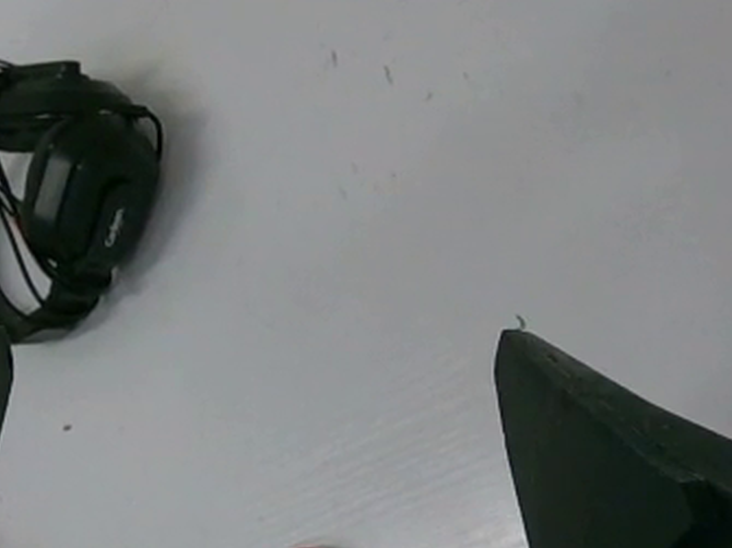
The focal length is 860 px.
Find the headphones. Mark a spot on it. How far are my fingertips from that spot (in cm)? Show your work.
Where the fingertips would meet: pixel (247, 351), depth ≈ 14.9 cm
Headphones: pixel (79, 212), depth ≈ 45.7 cm
Ahead = object depth - fingertip depth = 45.7 - 14.9 = 30.8 cm
Right of the fingertips ≈ -10.1 cm
Down from the fingertips ≈ -3.4 cm
Distance = sqrt(ahead^2 + right^2 + down^2) = sqrt(30.8^2 + (-10.1)^2 + (-3.4)^2) = 32.6 cm
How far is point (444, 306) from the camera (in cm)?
38.8
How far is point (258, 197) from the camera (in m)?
0.464
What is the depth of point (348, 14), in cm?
46.2
